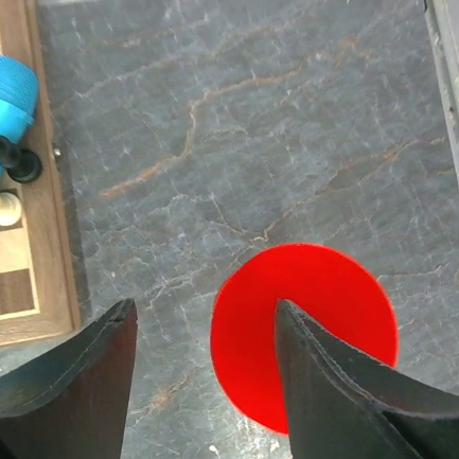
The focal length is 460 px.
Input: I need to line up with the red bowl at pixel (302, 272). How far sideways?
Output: right by 4.3 cm
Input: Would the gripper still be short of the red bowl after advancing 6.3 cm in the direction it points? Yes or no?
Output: no
